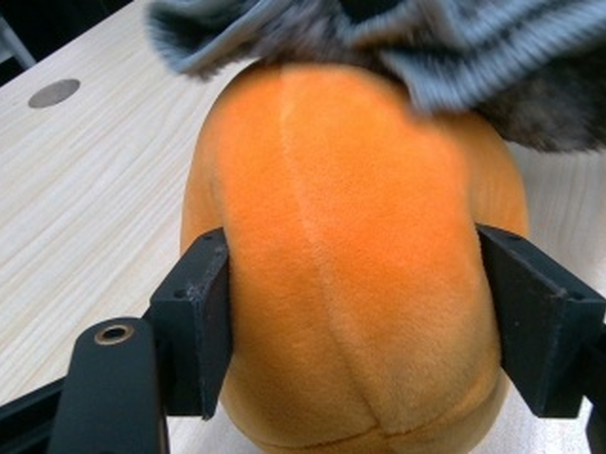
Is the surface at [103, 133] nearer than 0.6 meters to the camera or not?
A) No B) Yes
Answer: B
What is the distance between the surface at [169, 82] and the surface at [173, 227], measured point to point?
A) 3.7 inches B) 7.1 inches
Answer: B
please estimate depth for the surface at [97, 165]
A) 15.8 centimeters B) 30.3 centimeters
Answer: B
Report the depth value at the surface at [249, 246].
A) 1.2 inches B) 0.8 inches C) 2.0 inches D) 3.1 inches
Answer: D
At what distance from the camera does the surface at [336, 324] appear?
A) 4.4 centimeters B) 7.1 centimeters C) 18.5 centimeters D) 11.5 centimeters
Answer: B
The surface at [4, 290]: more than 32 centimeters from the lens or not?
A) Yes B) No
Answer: B
